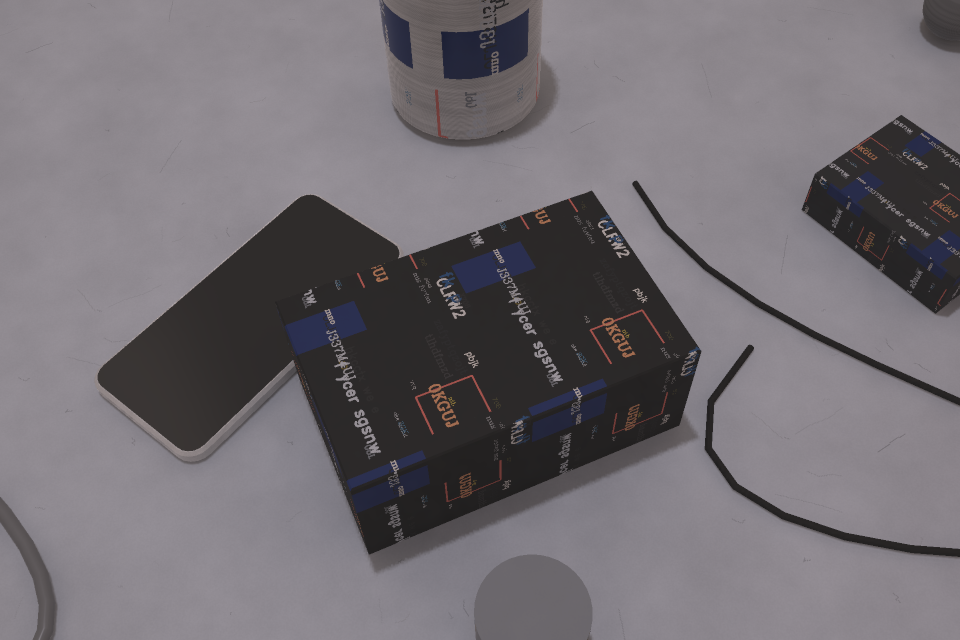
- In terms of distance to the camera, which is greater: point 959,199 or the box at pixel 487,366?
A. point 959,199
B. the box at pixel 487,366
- A. point 959,199
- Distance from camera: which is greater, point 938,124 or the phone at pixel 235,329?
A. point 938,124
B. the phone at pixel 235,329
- A. point 938,124
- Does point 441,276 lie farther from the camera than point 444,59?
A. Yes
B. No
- B. No
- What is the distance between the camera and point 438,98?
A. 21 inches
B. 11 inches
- A. 21 inches
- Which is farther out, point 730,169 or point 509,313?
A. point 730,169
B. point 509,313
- A. point 730,169
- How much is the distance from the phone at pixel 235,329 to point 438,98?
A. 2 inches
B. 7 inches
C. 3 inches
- B. 7 inches
